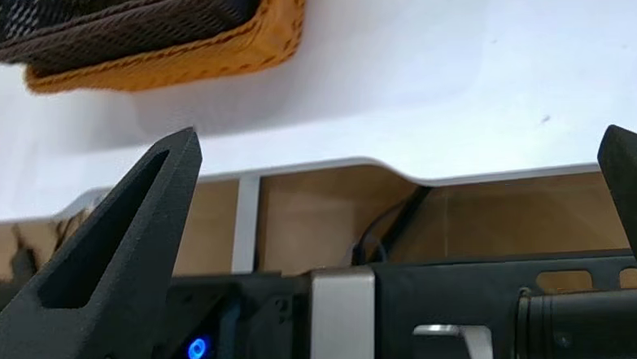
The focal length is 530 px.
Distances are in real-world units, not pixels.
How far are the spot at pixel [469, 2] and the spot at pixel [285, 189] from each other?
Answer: 72.7 centimeters.
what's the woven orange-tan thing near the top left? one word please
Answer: basket
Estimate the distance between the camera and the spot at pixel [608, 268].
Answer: 29.2 centimeters.
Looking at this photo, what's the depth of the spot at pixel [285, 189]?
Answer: 109.3 centimeters.
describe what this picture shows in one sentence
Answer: a view past two dark gripper fingers of a white tabletop with two stacked woven baskets at the top left, and black equipment with a glowing blue light below the table's edge.
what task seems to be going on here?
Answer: it's not clear, but the open gripper is over the edge of a white table and isn't holding anything.
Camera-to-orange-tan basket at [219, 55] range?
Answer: 43.2 centimeters.
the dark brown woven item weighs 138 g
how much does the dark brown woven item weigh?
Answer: it weighs 138 g.
